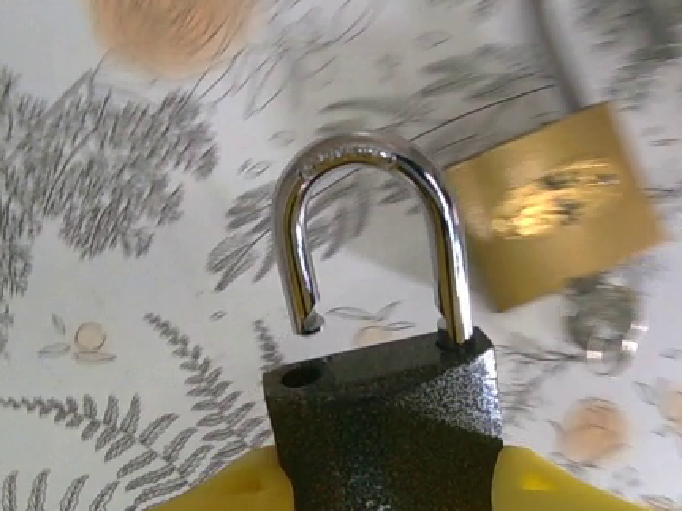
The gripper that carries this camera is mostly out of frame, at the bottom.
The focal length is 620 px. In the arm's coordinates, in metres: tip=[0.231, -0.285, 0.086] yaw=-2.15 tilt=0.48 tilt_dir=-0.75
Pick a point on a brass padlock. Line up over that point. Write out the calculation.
Brass padlock: at (557, 208)
Spot straight below the gripper: (400, 489)
Offset right in the image ≈ 0.043 m
Offset up in the image ≈ 0.049 m
Image right, in the arm's axes = (cos(yaw), sin(yaw)) = (cos(-2.15), sin(-2.15)) = (-0.547, -0.837)
Image up, in the arm's axes = (-sin(yaw), cos(yaw)) = (0.837, -0.547)
Move = offset right * image right + offset up * image up = 0.043 * (-0.547, -0.837) + 0.049 * (0.837, -0.547) = (0.017, -0.063) m
Target = tip + move = (0.231, -0.285) + (0.017, -0.063) = (0.248, -0.348) m
Length of the move = sqrt(0.017^2 + (-0.063)^2) = 0.065 m
Already lined up (within 0.02 m)? 0.065 >= 0.02, so no
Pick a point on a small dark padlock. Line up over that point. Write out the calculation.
Small dark padlock: at (388, 429)
Spot straight below the gripper: (400, 489)
Offset right in the image ≈ -0.003 m
Offset up in the image ≈ 0.012 m
Image right, in the arm's axes = (cos(yaw), sin(yaw)) = (cos(-2.15), sin(-2.15)) = (-0.547, -0.837)
Image up, in the arm's axes = (-sin(yaw), cos(yaw)) = (0.837, -0.547)
Move = offset right * image right + offset up * image up = -0.003 * (-0.547, -0.837) + 0.012 * (0.837, -0.547) = (0.012, -0.004) m
Target = tip + move = (0.231, -0.285) + (0.012, -0.004) = (0.243, -0.289) m
Length of the move = sqrt(0.012^2 + (-0.004)^2) = 0.013 m
Already lined up (within 0.02 m)? 0.013 < 0.02, so yes
